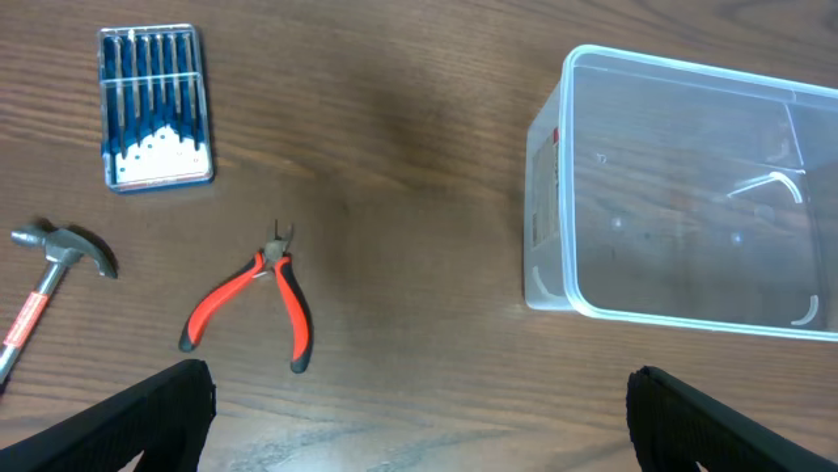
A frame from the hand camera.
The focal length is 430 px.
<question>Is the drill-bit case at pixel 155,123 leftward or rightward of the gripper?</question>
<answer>I'd say left.</answer>
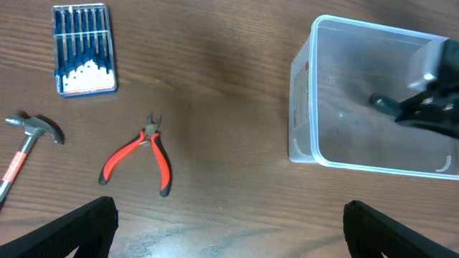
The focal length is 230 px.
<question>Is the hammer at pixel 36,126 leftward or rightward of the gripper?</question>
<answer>I'd say left.</answer>
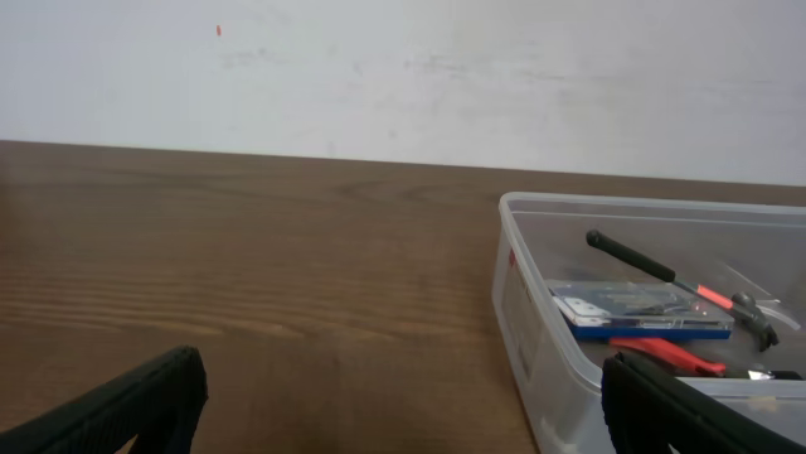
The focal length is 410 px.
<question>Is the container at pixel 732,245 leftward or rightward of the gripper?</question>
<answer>I'd say right.</answer>
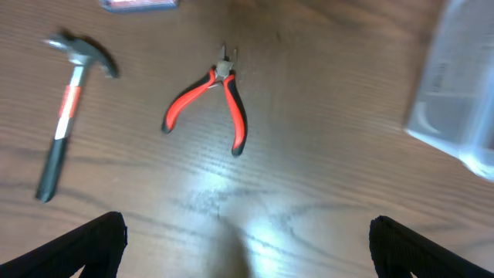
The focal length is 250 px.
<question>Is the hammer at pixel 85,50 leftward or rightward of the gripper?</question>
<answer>I'd say left.</answer>
